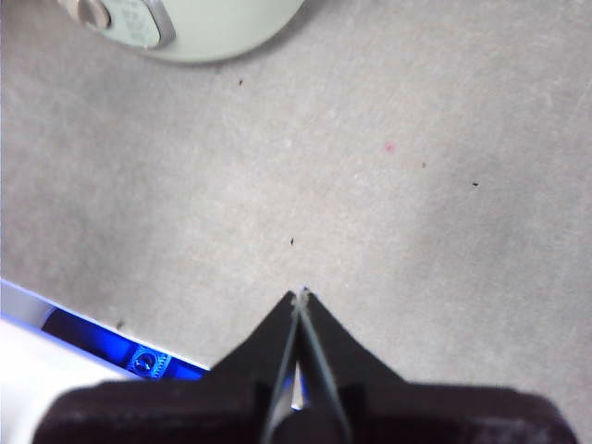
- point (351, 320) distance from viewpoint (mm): 374
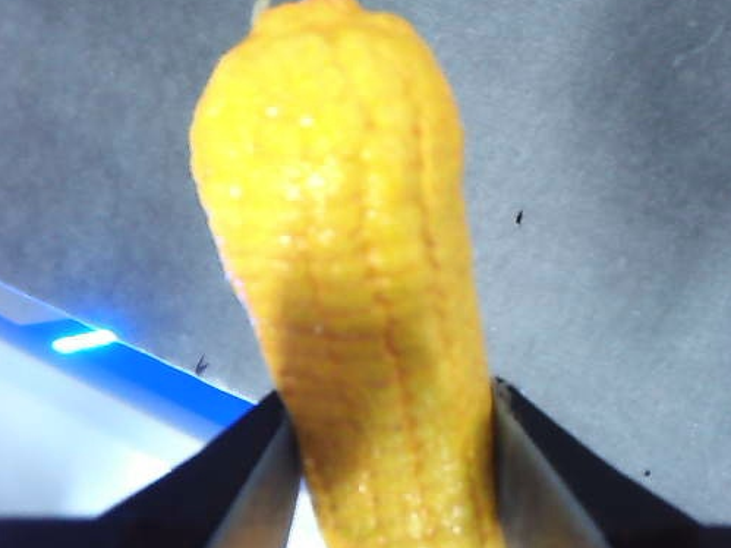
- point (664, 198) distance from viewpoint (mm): 272
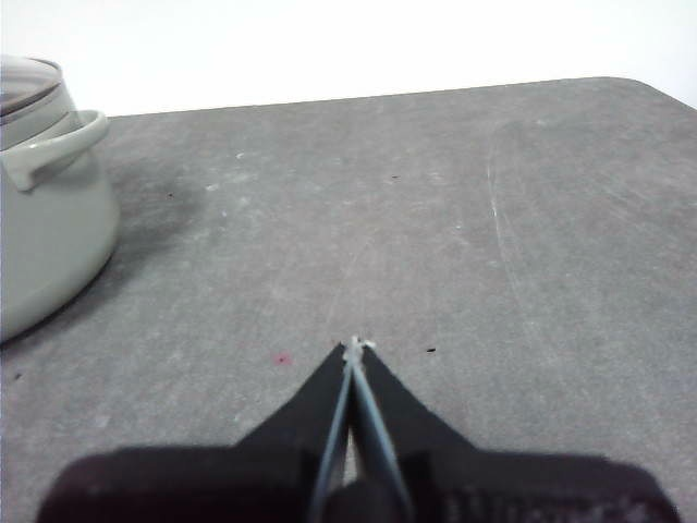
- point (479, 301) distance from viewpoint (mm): 324
